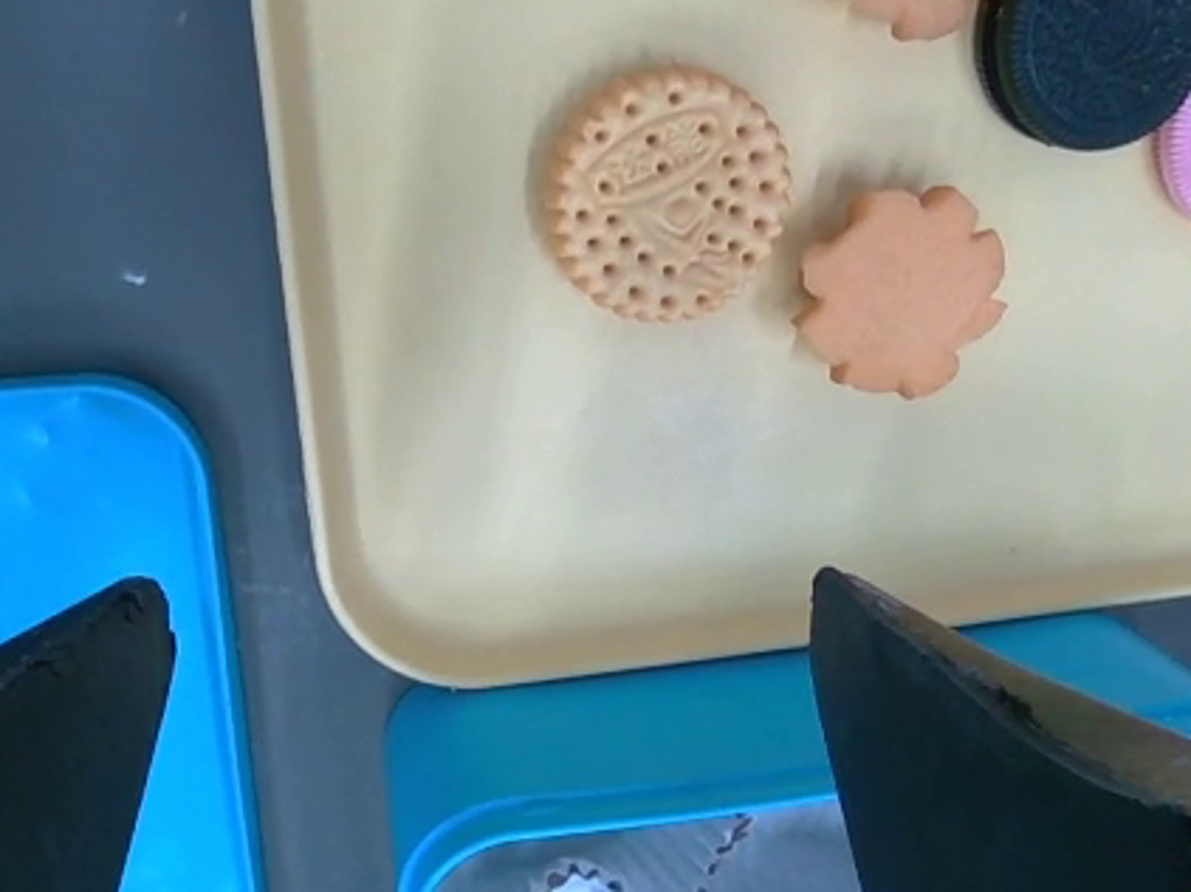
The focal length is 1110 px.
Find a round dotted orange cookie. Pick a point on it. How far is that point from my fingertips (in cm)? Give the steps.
Where the fingertips would meet: at (484, 601), depth ~ 14.9 cm
Round dotted orange cookie: at (667, 187), depth ~ 21.2 cm
Forward = object depth - fingertip depth = 21.2 - 14.9 = 6.3 cm
Right of the fingertips ~ 3.6 cm
Down from the fingertips ~ -7.1 cm
Total distance = sqrt(forward**2 + right**2 + down**2) = sqrt(6.3**2 + 3.6**2 + (-7.1)**2) = 10.2 cm
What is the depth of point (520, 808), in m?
0.206
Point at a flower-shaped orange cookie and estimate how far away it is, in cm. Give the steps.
Position in the image: (904, 280)
Edges: (830, 368), (976, 214)
Apparent span = sqrt((976 - 830)**2 + (368 - 214)**2) = 212 px
Real span ~ 4.2 cm
Distance = focal length * real span / apparent span = 1110 * 4.2 / 212 = 22.0 cm
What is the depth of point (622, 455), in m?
0.239
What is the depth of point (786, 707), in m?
0.231
